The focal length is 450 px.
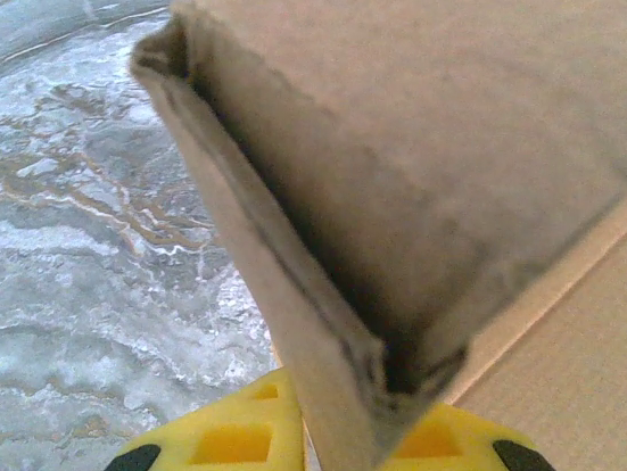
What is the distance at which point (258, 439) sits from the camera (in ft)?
0.231

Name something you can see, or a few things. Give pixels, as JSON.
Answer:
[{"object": "paper box", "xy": [426, 127]}]

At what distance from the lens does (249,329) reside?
0.167m

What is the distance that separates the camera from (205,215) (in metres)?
0.189

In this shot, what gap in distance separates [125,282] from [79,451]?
0.059 m

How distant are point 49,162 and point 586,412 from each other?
0.240 metres

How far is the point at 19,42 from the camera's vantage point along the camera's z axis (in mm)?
232

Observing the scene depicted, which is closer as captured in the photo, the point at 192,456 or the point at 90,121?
the point at 192,456

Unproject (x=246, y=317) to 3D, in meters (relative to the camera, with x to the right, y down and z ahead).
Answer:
(-0.025, 0.031, 0.169)

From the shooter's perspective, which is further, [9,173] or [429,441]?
[9,173]

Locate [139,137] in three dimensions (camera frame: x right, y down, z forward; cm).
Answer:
(-8.1, -4.6, 20.7)

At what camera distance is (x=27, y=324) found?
16.2 cm

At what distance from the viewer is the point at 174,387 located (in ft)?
0.509

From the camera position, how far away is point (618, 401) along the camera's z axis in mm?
163

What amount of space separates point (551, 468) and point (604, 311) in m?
0.151

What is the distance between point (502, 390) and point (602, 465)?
1.53 inches

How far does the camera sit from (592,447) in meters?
0.154

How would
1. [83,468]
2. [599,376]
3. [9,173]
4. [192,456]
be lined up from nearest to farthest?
[192,456] < [83,468] < [599,376] < [9,173]
